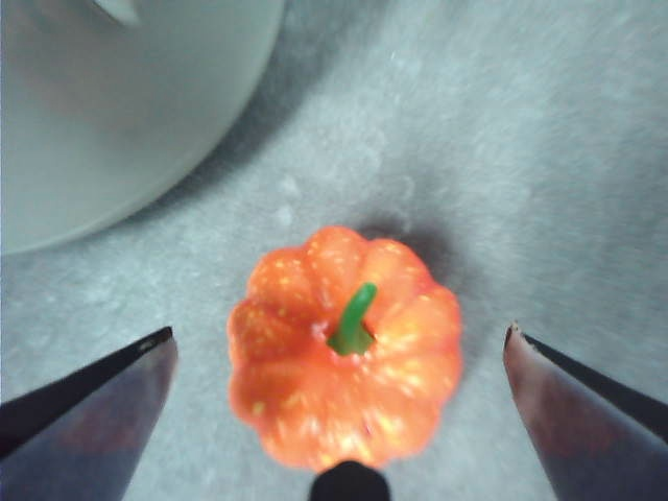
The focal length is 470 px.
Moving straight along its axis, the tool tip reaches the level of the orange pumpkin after 0.7 cm.
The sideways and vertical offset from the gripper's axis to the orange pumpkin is 0.2 cm to the right and 1.5 cm down.
